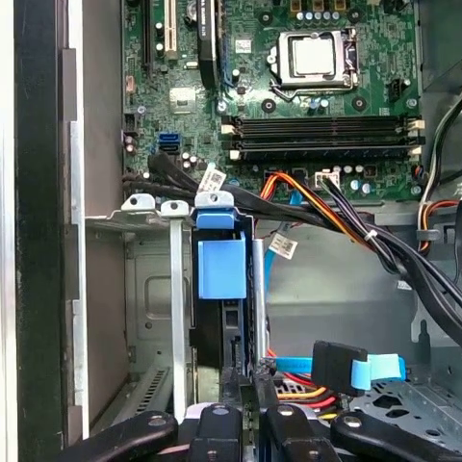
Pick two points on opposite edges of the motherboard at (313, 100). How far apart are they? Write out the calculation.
Physical size ≈ 24.3 cm
Edges: (124, 100), (419, 100)
Size in the image = 419 - 124 = 295 px
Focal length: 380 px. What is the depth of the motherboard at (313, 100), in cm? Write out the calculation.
Depth = focal length * physical size / size in the image = 380 * 24.3 / 295 = 31.3 cm
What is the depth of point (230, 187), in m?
0.24
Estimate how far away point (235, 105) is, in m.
0.31
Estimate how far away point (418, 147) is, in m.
0.29
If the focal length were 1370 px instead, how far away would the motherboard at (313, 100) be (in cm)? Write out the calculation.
Depth = focal length * physical size / size in the image = 1370 * 24.3 / 295 = 112.9 cm
